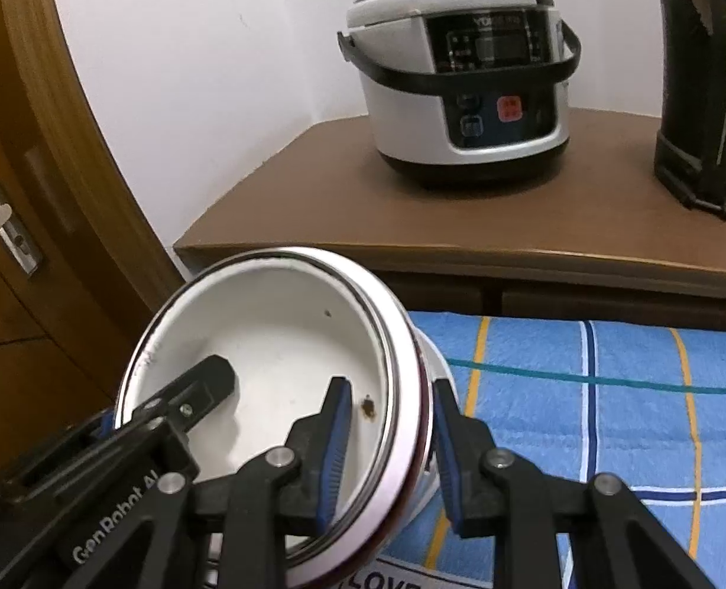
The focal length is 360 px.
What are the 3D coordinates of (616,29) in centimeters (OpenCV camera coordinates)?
(37.4, -40.8, 33.4)

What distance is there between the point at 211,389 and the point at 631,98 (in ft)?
2.16

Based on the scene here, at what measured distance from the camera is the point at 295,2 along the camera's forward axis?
48.4 centimetres

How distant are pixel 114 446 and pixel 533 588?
0.329ft

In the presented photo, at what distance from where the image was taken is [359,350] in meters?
0.13

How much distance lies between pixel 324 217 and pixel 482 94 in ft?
0.61

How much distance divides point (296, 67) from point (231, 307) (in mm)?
612

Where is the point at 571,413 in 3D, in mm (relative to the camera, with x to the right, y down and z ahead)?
(129, 74, 190)

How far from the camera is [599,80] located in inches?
15.98

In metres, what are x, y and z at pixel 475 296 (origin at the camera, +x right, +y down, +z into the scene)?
(0.094, 0.002, 0.295)

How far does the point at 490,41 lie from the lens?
0.695 feet

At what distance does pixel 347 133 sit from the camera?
0.55 meters

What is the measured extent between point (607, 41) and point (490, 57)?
0.37 metres

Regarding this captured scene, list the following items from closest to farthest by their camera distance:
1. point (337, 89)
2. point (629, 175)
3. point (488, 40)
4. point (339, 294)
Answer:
point (339, 294) → point (488, 40) → point (629, 175) → point (337, 89)

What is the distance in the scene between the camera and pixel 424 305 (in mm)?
315

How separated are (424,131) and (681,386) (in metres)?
0.28

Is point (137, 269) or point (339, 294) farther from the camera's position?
point (137, 269)

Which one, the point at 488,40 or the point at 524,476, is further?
the point at 488,40

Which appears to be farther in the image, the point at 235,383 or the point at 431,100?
the point at 431,100

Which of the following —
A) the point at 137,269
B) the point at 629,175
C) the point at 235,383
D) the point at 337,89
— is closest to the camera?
the point at 235,383

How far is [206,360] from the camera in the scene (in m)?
0.14

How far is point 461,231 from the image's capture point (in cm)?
27.9

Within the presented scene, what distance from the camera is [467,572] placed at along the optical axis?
143 mm
